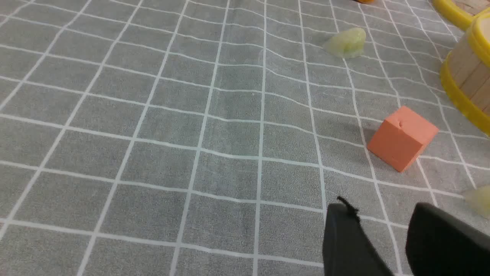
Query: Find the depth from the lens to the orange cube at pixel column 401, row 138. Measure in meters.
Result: approx. 0.275 m
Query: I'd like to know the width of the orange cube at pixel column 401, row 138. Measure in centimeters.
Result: approx. 3.7 cm
